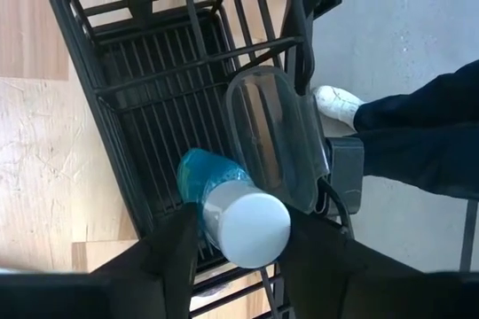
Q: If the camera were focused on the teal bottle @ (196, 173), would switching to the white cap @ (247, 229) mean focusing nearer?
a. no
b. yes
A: b
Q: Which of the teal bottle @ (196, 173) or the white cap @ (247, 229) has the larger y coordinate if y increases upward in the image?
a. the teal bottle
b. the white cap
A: a
